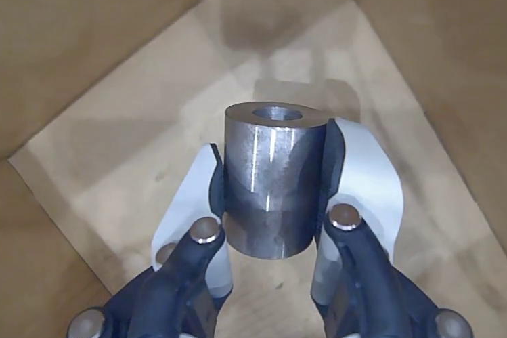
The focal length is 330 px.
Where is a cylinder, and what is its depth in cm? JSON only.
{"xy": [275, 145], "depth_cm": 10.6}
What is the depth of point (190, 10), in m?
0.177
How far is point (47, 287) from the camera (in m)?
0.170
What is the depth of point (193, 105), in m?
0.184
